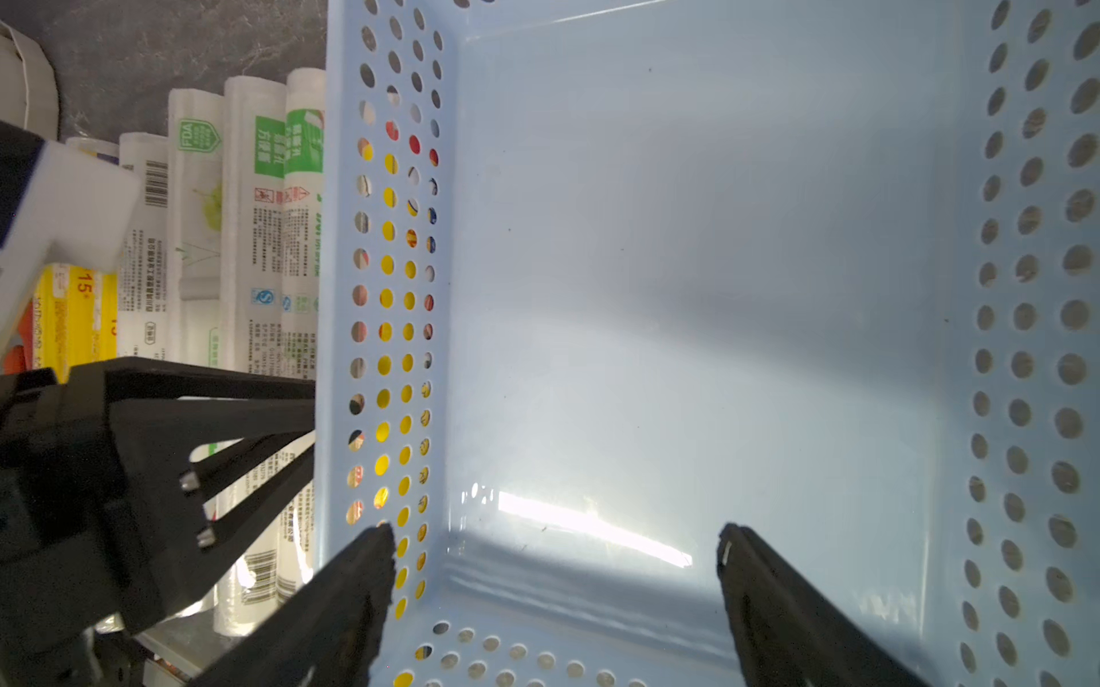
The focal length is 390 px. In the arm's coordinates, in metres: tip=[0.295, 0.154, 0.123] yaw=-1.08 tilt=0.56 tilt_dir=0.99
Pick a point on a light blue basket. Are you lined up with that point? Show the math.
Light blue basket: pixel (731, 332)
Spot straight below the gripper: (613, 446)
Offset right in the image ≈ 0.055 m
Offset up in the image ≈ 0.054 m
Image right, in the arm's axes = (cos(yaw), sin(yaw)) = (cos(-1.08), sin(-1.08)) = (0.471, -0.882)
Image up, in the arm's axes = (-sin(yaw), cos(yaw)) = (0.882, 0.471)
Move = offset right * image right + offset up * image up = 0.055 * (0.471, -0.882) + 0.054 * (0.882, 0.471) = (0.074, -0.023) m
New position = tip + move = (0.295, 0.154) + (0.074, -0.023) = (0.369, 0.131) m
Length of the move = sqrt(0.074^2 + (-0.023)^2) = 0.077 m
Lined up (within 0.02 m)? 0.077 >= 0.02, so no
